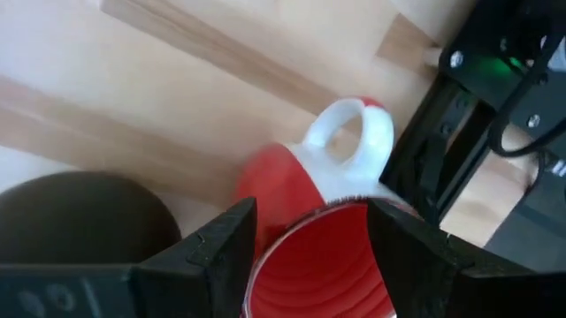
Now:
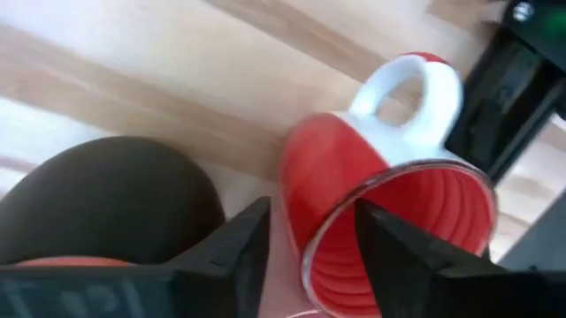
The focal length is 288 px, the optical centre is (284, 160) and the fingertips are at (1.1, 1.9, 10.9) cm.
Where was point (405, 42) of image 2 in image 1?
[357, 81]
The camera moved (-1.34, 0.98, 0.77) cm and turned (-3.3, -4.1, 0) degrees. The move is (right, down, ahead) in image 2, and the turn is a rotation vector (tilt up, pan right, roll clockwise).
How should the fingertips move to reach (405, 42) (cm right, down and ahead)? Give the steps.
In image 1: (357, 81)
Lens distortion: small
Corrected for the turn = (357, 81) rotated by (3.3, 4.1, 0) degrees = (381, 61)
Shift in x = 381 - 405 = -24 px
Pixels from centre = 381 - 284 = 97 px
Depth = (focal length * move right - pixels from centre * move ahead) / shift = (288 * (-1.34) - 97 * 0.77) / (-24) = (-385.92 - 74.69) / (-24) = -460.61 / (-24) = 19.2 cm
Right of the camera = (x - centre x) * depth / focal length = (405 - 284) * 19.2 / 288 = 8.1 cm
Down from the camera = (y - centre y) * depth / focal length = (42 - 160) * 19.2 / 288 = -7.9 cm
Offset = (right, down, depth) - fingertips = (8.1, -7.9, 19.2) - (1.1, 1.9, 10.9) = (7.0, -9.8, 8.3) cm
Would the fingertips close on that exact spot? no
